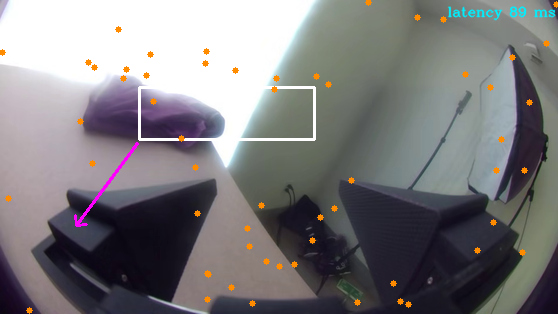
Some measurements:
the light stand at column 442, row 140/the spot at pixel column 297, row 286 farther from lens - the light stand at column 442, row 140
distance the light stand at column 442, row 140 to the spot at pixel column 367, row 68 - 63 centimetres
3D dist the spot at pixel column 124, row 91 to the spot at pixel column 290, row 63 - 68 centimetres
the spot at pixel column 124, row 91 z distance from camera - 29 centimetres
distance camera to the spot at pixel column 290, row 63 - 83 centimetres
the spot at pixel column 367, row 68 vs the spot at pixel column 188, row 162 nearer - the spot at pixel column 188, row 162
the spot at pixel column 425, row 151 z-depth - 103 centimetres
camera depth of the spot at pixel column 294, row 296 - 17 centimetres
